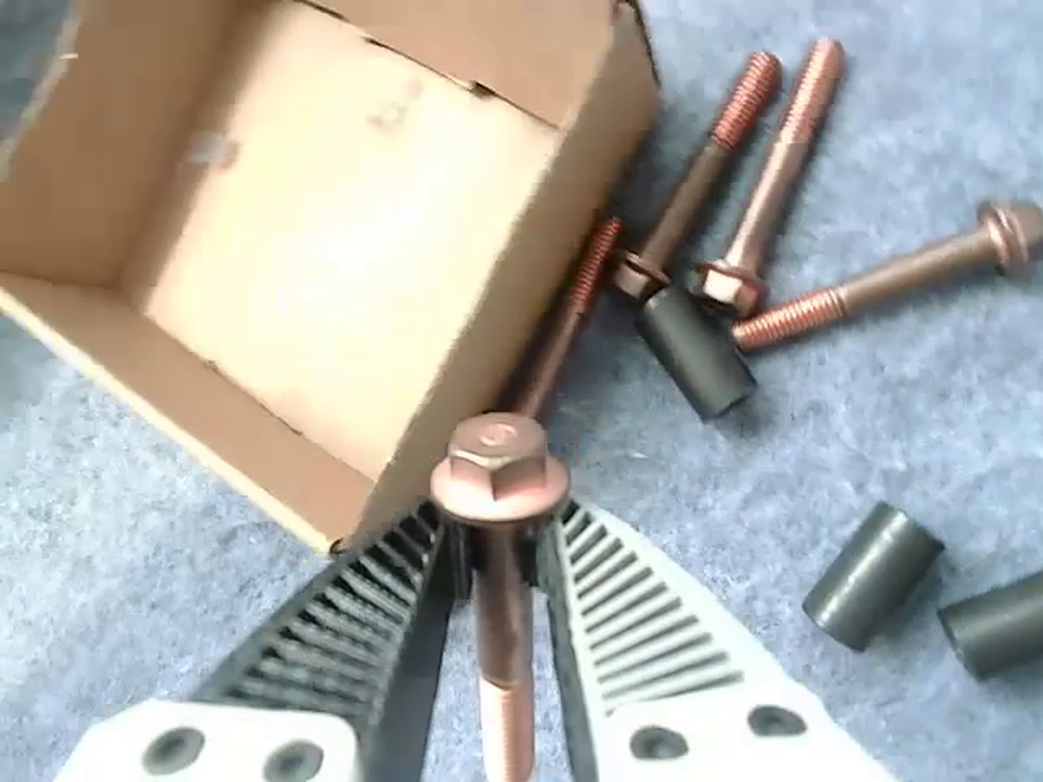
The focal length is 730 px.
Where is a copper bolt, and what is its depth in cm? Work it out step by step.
Location: (639, 276)
Opposite edges: (628, 294), (777, 61)
Size in the image = √((777 - 628)² + (294 - 61)²) = 277 px
Real size ≈ 7.4 cm
Depth = focal length × real size / size in the image = 730 × 7.4 / 277 = 19.5 cm
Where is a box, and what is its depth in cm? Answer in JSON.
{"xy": [295, 224], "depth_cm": 24.7}
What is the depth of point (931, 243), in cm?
18.2
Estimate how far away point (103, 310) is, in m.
0.248
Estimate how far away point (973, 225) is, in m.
0.187
